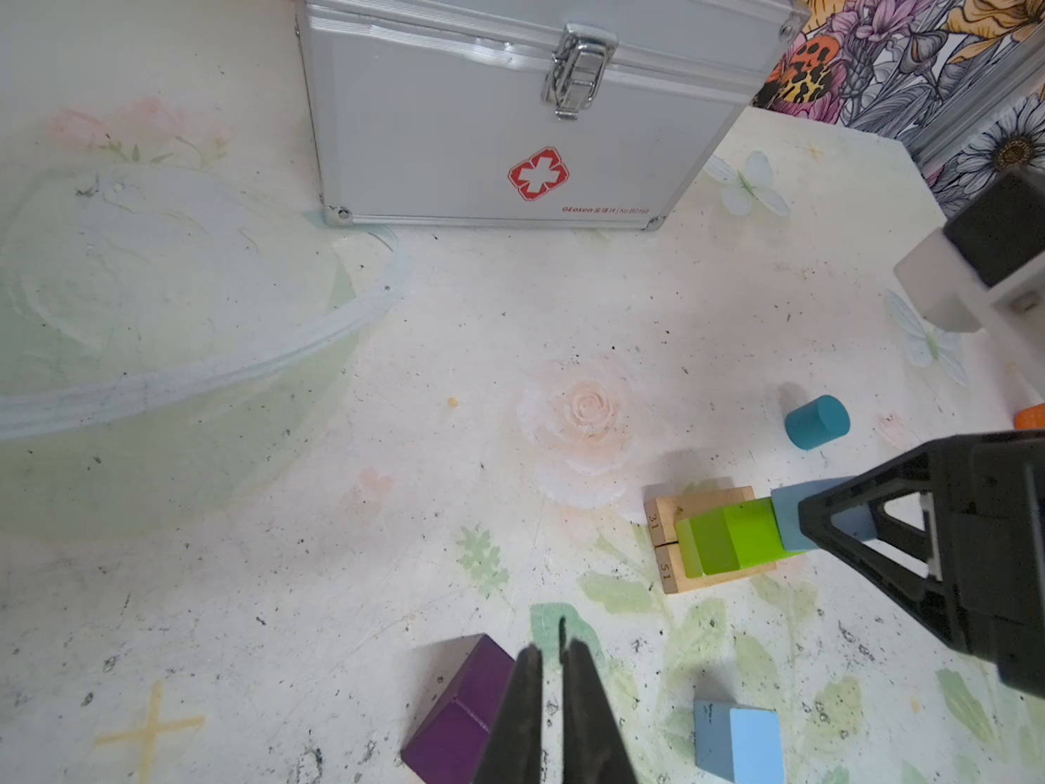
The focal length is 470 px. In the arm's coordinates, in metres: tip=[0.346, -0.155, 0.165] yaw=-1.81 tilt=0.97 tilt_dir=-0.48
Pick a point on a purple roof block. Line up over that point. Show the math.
Purple roof block: at (461, 717)
Going straight down, the gripper lands at: (445, 669)
Gap right in the picture ≈ 0.004 m
Gap up in the picture ≈ -0.017 m
Picture right, in the arm's axes = (cos(yaw), sin(yaw)) = (cos(-1.81), sin(-1.81)) = (-0.237, -0.972)
Picture up, in the arm's axes = (-sin(yaw), cos(yaw)) = (0.972, -0.237)
Move = gap right * picture right + gap up * picture up = 0.004 * (-0.237, -0.972) + (-0.017) * (0.972, -0.237) = (-0.017, 0.000) m
Target = tip + move = (0.346, -0.155) + (-0.017, 0.000) = (0.329, -0.155) m
Length of the move = sqrt((-0.017)^2 + 0.000^2) = 0.017 m
Already lined up (within 0.02 m)? 0.017 < 0.02, so yes
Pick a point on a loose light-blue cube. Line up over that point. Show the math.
Loose light-blue cube: at (738, 744)
Going straight down, the gripper lands at: (445, 669)
Gap right in the picture ≈ 0.139 m
Gap up in the picture ≈ -0.032 m
Picture right, in the arm's axes = (cos(yaw), sin(yaw)) = (cos(-1.81), sin(-1.81)) = (-0.237, -0.972)
Picture up, in the arm's axes = (-sin(yaw), cos(yaw)) = (0.972, -0.237)
Move = gap right * picture right + gap up * picture up = 0.139 * (-0.237, -0.972) + (-0.032) * (0.972, -0.237) = (-0.064, -0.128) m
Target = tip + move = (0.346, -0.155) + (-0.064, -0.128) = (0.282, -0.283) m
Length of the move = sqrt((-0.064)^2 + (-0.128)^2) = 0.143 m
Already lined up (within 0.02 m)? 0.143 >= 0.02, so no
